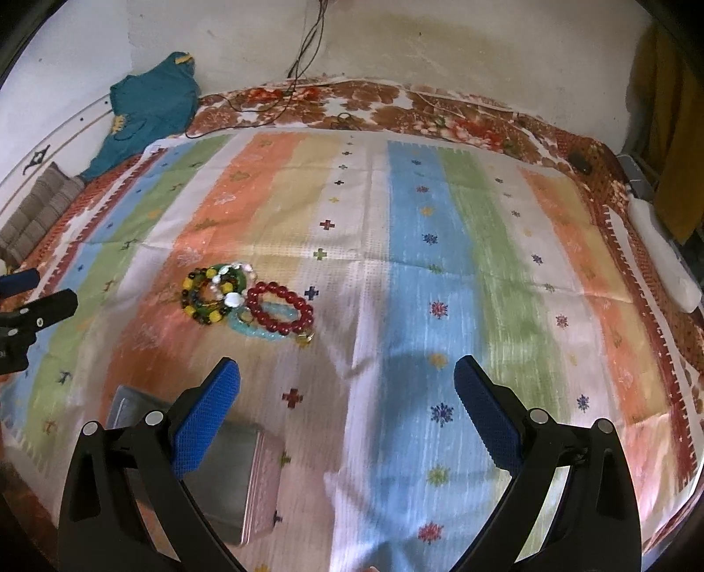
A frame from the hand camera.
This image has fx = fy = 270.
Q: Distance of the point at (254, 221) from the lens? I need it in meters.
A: ~0.367 m
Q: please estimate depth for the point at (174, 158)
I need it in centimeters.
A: ~51.9 cm
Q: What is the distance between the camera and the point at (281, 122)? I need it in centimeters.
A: ~61.3 cm
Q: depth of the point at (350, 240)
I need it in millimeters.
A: ~343 mm
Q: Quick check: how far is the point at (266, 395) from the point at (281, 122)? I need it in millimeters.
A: ~677 mm
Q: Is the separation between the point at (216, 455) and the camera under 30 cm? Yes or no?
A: yes
